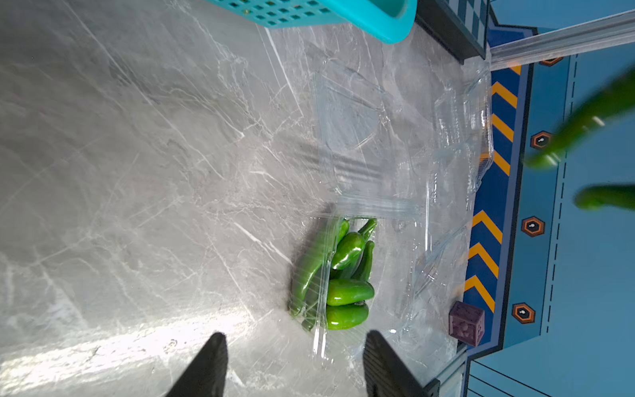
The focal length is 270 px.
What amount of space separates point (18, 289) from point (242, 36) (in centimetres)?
20.0

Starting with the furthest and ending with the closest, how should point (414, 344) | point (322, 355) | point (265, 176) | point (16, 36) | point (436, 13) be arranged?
point (414, 344) → point (436, 13) → point (322, 355) → point (265, 176) → point (16, 36)

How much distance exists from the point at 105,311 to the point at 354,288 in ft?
0.660

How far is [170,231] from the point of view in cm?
17.5

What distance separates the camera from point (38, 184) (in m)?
0.126

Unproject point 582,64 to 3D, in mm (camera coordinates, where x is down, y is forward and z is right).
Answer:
(-298, 676, 624)

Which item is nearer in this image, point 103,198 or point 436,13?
point 103,198

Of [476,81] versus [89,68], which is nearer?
[89,68]

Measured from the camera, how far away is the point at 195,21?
175 mm

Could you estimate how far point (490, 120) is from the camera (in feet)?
2.327

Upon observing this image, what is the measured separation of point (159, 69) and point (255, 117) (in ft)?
0.242

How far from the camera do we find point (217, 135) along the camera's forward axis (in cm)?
19.3

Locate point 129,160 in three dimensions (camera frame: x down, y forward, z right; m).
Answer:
(-0.022, 0.154, -0.114)

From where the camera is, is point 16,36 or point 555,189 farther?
point 555,189

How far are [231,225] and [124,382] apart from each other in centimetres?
11.3

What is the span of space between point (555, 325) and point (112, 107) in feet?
2.901

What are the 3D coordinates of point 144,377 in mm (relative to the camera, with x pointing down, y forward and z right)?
(111, 171, -115)

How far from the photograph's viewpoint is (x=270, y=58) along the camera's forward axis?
0.221m

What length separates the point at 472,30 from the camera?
0.467m

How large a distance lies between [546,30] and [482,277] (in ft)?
1.906

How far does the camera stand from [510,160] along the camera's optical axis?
74.3cm

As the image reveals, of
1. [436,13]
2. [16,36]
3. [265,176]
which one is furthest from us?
[436,13]

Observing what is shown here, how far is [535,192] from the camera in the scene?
0.702 m
